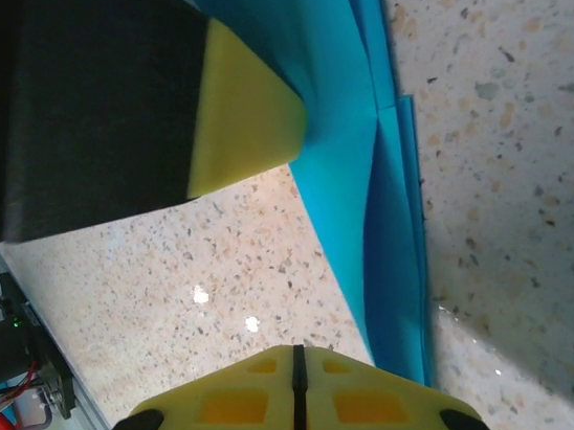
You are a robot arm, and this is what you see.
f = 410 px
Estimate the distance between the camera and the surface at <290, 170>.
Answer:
12.2 centimetres.
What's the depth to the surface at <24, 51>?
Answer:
7.0 centimetres.
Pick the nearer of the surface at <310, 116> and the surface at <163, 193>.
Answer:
The surface at <163, 193>.
